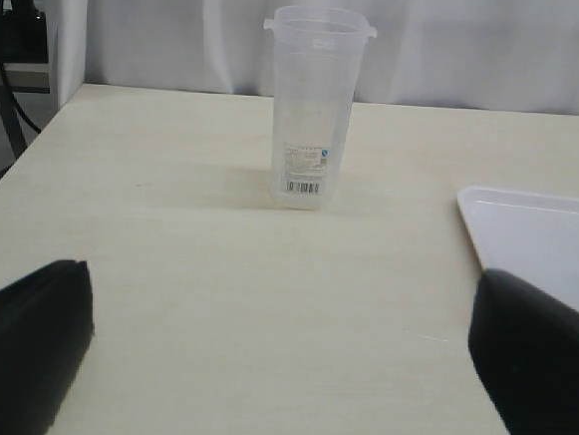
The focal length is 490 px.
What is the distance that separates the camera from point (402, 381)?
1.054ft

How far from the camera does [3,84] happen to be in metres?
0.69

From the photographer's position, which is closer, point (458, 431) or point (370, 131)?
point (458, 431)

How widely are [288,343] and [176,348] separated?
0.07 metres

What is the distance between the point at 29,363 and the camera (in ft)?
0.26

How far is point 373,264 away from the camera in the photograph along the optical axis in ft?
1.34

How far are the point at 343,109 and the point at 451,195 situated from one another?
168 millimetres

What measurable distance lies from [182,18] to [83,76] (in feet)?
0.52

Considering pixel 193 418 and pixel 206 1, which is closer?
pixel 193 418

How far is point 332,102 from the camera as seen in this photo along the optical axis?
40.0 cm

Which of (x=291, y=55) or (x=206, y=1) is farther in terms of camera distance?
(x=206, y=1)

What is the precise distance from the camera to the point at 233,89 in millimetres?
665

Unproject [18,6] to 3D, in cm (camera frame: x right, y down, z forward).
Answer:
(-39.5, -30.7, 70.5)

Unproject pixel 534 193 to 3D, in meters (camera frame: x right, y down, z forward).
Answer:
(0.258, -0.026, 0.520)

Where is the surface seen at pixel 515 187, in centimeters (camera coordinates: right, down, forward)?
(24.1, -3.3, 52.7)

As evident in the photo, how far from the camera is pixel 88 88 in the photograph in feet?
2.11

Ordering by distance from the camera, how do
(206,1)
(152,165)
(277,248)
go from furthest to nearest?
(206,1)
(152,165)
(277,248)

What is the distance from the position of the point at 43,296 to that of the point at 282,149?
0.36m

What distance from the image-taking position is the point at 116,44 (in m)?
0.62

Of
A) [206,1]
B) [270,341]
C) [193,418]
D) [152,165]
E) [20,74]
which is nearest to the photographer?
[193,418]

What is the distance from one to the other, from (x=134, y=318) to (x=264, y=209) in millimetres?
162

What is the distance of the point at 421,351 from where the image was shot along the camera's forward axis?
341 millimetres

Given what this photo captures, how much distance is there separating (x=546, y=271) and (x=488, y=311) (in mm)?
371
